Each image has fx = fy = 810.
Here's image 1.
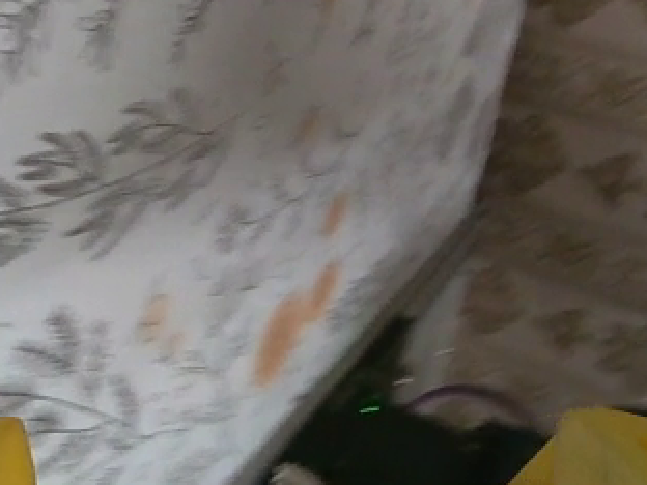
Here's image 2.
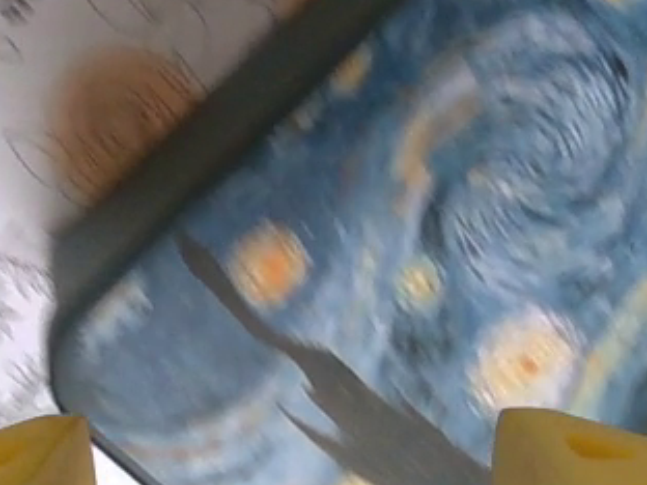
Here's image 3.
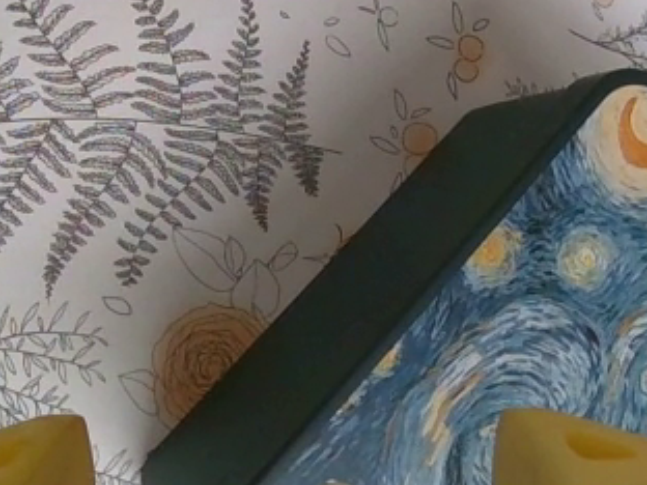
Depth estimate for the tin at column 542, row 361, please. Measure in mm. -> approx. 200 millimetres
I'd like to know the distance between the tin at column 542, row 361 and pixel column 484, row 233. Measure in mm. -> approx. 35 millimetres
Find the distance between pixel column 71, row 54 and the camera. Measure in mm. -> approx. 232 millimetres
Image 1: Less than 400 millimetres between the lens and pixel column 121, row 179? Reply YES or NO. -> YES
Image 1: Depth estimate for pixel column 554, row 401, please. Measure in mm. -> approx. 735 millimetres
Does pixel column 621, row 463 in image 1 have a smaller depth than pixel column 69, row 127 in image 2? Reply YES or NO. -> YES
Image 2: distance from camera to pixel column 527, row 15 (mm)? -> approx. 143 millimetres
